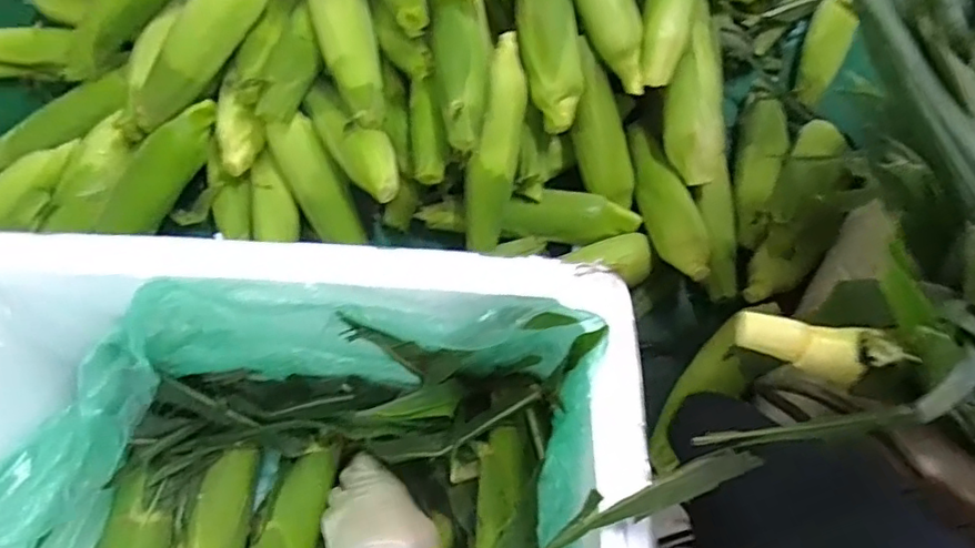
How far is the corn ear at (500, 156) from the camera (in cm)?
68.4
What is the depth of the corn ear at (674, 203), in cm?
73.6
